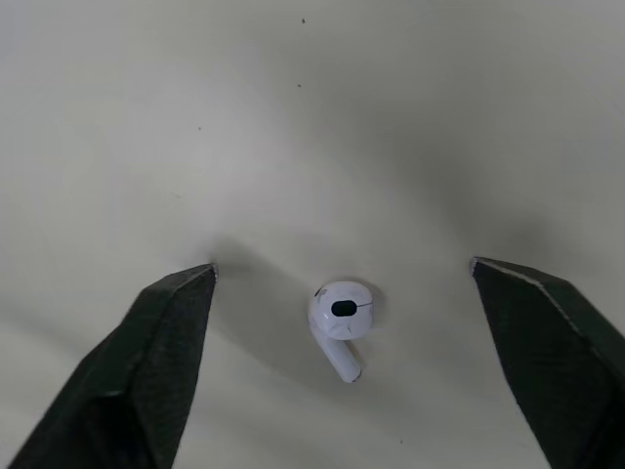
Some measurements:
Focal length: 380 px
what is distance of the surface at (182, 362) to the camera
About 7.4cm
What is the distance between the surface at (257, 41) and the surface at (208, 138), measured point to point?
About 2.6cm
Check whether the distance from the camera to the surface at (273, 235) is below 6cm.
No
